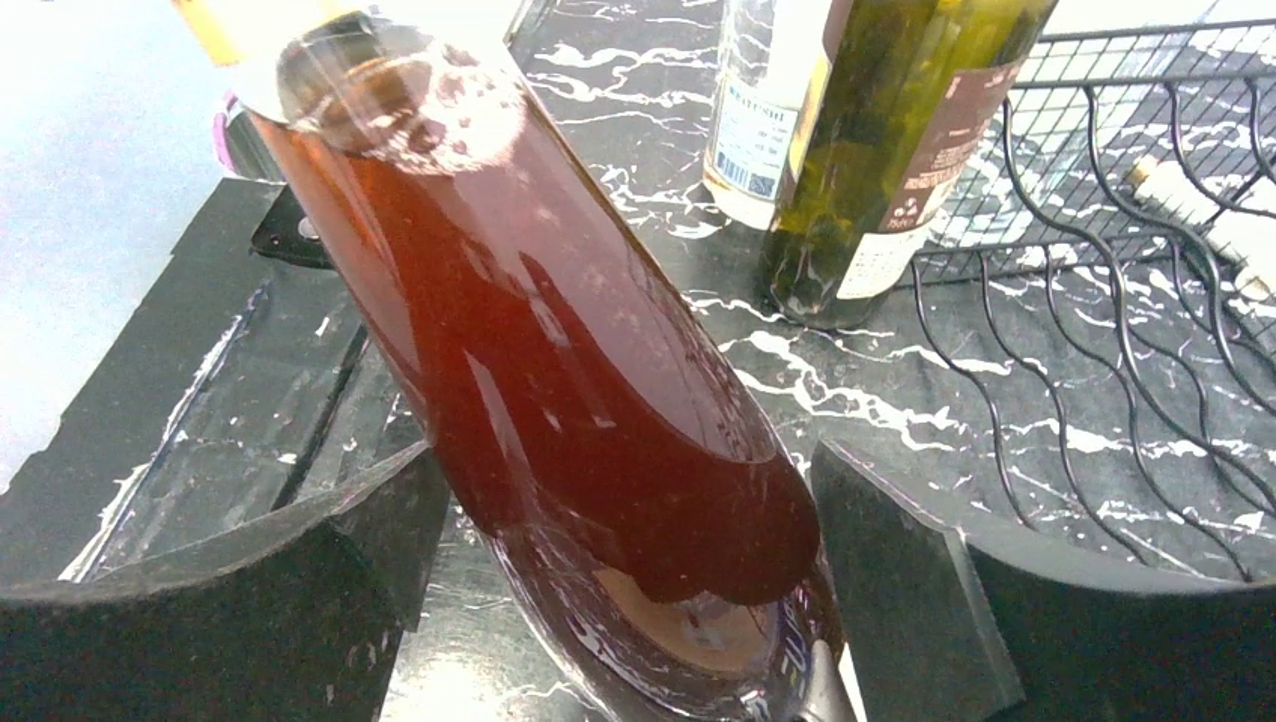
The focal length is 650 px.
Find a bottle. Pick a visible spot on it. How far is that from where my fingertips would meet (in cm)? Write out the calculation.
Where the fingertips would meet: at (630, 451), depth ~ 14.9 cm
Bottle: at (923, 53), depth ~ 22.3 cm
Forward = object depth - fingertip depth = 22.3 - 14.9 = 7.4 cm
Right of the fingertips ~ 10.0 cm
Down from the fingertips ~ -12.7 cm
Distance = sqrt(forward**2 + right**2 + down**2) = sqrt(7.4**2 + 10.0**2 + (-12.7)**2) = 17.8 cm
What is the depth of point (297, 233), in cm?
37.8
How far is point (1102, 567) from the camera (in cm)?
7.4
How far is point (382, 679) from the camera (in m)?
0.110
